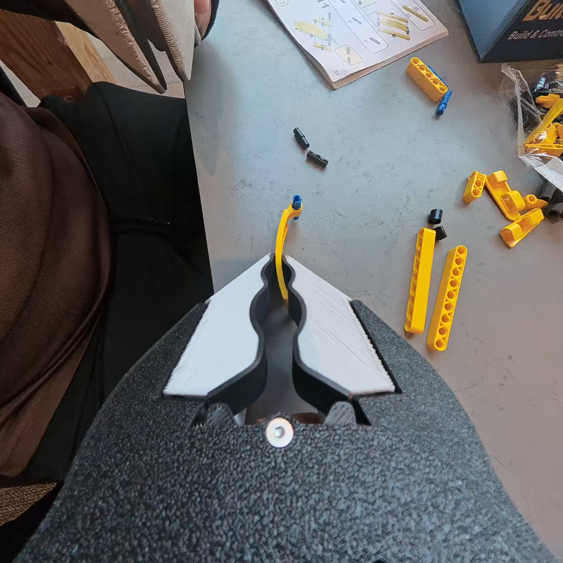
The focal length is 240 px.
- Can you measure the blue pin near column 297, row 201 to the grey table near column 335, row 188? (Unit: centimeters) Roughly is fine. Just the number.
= 5
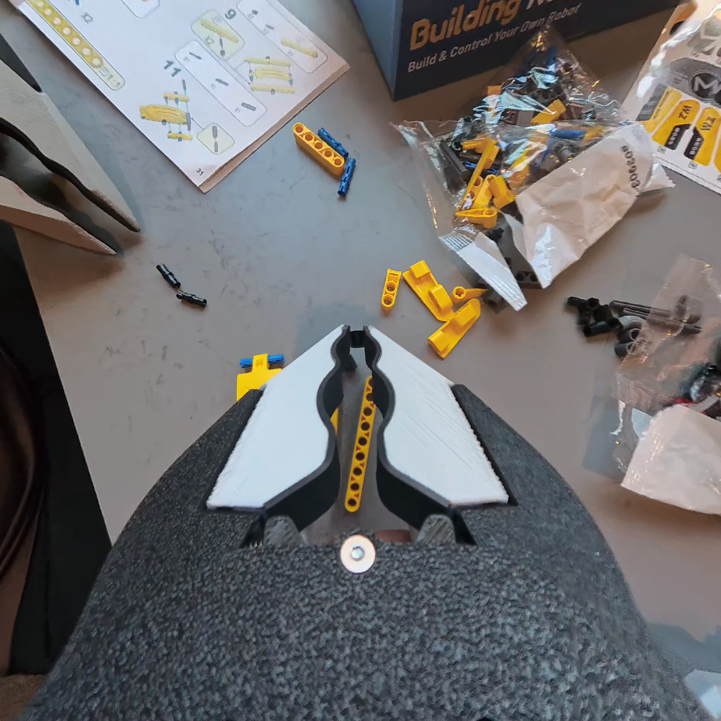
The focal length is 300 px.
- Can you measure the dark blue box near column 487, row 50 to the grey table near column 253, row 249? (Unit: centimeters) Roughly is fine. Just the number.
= 19
